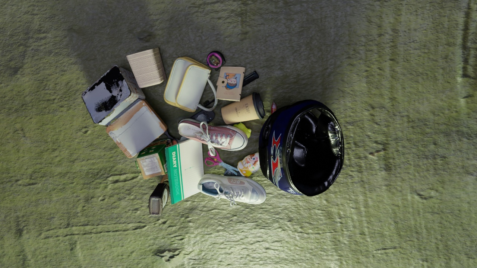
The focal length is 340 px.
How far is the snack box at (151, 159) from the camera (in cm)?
116.8
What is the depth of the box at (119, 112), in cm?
113.1
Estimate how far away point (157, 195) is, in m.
1.123
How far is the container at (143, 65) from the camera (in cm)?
111.7
